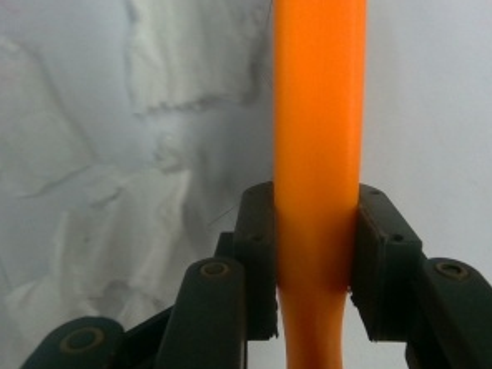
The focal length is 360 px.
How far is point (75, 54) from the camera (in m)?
0.135
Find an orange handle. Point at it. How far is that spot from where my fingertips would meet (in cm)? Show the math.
Where the fingertips would meet: at (307, 213), depth ≈ 11.2 cm
Orange handle: at (318, 100), depth ≈ 8.3 cm
Forward = object depth - fingertip depth = 8.3 - 11.2 = -2.9 cm
Right of the fingertips ≈ 0.0 cm
Down from the fingertips ≈ -2.8 cm
Straight-line distance = √(forward² + right² + down²) = √((-2.9)² + 0.0² + (-2.8)²) = 4.0 cm
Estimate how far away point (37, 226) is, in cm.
13.3
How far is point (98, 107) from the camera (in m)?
0.137
